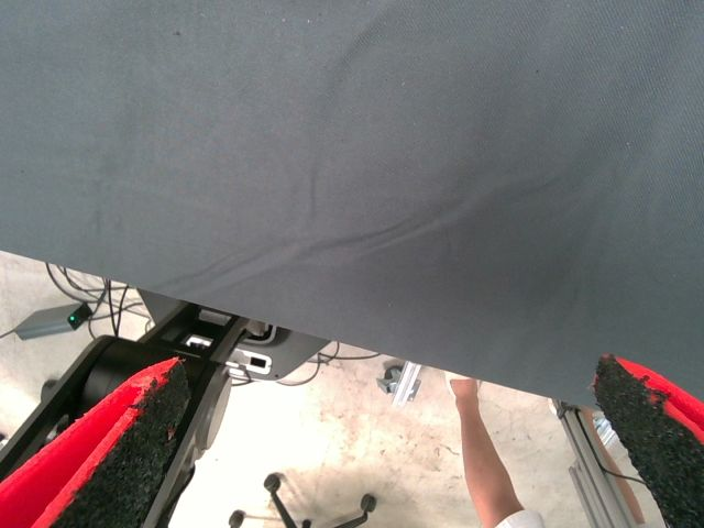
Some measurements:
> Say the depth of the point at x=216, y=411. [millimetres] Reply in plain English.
Seen from the camera, the point at x=216, y=411 lies at a depth of 578 mm.
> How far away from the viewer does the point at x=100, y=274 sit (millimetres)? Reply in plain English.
The camera sees the point at x=100, y=274 at a depth of 263 mm.
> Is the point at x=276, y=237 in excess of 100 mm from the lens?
Yes
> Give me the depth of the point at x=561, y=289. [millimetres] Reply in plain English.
The point at x=561, y=289 is at a depth of 245 mm.
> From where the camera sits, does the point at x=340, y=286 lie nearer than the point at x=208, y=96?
No
